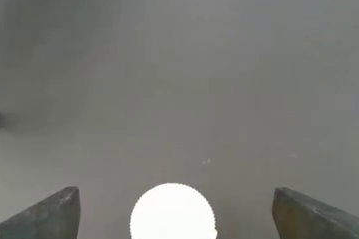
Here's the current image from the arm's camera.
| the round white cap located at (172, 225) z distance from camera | 10 centimetres |
